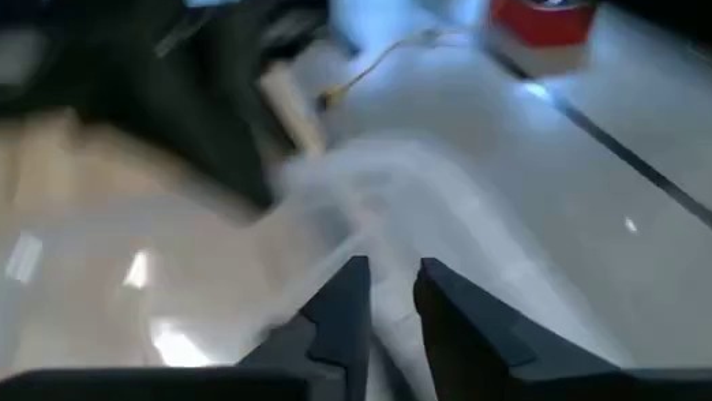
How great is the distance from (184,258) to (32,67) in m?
0.213

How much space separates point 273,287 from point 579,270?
241 millimetres

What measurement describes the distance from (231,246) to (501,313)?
0.977 ft

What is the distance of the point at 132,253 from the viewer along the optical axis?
33.8 centimetres

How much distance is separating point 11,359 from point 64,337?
0.031 meters

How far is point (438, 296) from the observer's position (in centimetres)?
8.9

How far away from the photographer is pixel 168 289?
317mm

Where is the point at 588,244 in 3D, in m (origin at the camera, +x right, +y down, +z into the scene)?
(0.197, 0.038, 0.373)

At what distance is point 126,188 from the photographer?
38.4 cm

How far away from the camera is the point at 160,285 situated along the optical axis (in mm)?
319

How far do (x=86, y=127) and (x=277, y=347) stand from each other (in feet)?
0.467

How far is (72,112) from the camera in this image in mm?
154

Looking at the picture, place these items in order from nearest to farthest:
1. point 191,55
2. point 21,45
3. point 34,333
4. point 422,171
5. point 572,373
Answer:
point 572,373 < point 21,45 < point 191,55 < point 34,333 < point 422,171

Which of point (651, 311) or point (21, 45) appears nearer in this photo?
point (21, 45)

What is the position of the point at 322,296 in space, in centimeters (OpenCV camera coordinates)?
(-0.6, 1.8, 8.2)

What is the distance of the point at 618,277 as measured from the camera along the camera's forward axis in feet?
1.152

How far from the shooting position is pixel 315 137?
17.43 inches

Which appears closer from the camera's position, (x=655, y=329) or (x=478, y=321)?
(x=478, y=321)

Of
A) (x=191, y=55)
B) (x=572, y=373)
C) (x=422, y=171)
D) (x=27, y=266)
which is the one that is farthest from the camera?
(x=422, y=171)

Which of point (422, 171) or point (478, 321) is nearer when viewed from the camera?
point (478, 321)

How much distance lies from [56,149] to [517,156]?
44.9cm

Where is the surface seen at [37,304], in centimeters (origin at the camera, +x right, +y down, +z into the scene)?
(-22.1, 7.2, 30.4)

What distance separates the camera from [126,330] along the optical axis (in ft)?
0.966
